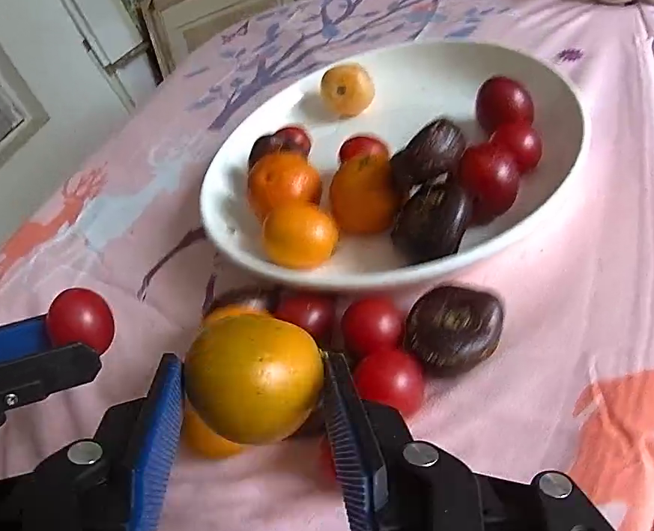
**Please tell me the depth of point (456, 10) as seen from the camera. No need to be exact. Tell me briefly.**
The camera is separated from point (456, 10) by 48 cm.

**Point (616, 502) vs point (24, 227): is the first one farther from the camera? (Y/N)**
N

**How far away does point (290, 236) sit from the point where this was shot? No need to be exact. Tell me briefly.**
Relative to the camera, point (290, 236) sits at a depth of 24 cm.

**Work out how far point (499, 58) is from the camera's viewpoint. No need to be exact. Tell me briefly.**
Point (499, 58) is at a depth of 31 cm.

**Checking: how far is point (590, 96) from my camera right now? No need to be exact. Tell me briefly.**
From where the picture was taken, point (590, 96) is about 29 cm away.

**In this photo, does point (609, 216) lie less than 48 cm from the point the shot was taken from? (Y/N)**
Y

